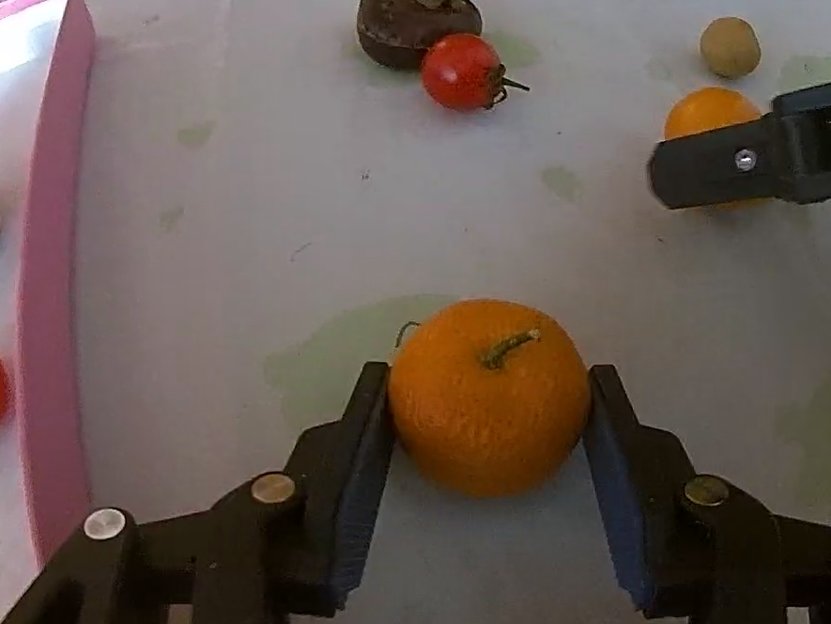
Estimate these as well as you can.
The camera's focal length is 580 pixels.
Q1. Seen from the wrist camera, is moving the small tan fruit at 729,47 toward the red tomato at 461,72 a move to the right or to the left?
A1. left

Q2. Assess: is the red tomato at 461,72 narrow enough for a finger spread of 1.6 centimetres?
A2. no

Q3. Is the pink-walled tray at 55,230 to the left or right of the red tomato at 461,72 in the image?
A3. left

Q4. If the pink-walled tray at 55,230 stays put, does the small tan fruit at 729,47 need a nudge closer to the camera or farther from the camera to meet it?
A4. closer

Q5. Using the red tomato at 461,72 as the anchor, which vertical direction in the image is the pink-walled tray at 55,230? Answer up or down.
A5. down

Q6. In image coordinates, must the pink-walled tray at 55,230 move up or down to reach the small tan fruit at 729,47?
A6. up

